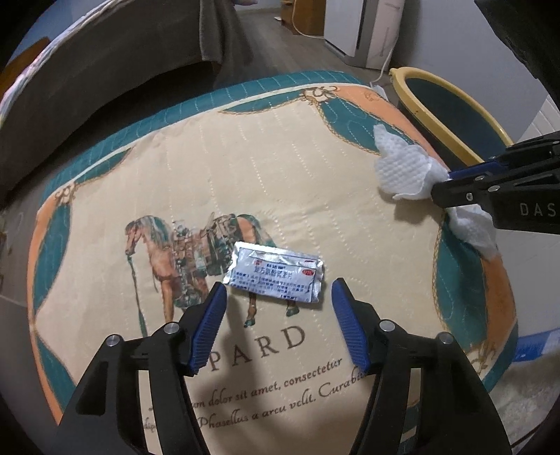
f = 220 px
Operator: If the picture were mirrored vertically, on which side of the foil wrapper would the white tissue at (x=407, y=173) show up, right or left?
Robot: Right.
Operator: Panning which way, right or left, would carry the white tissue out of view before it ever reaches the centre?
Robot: Left.
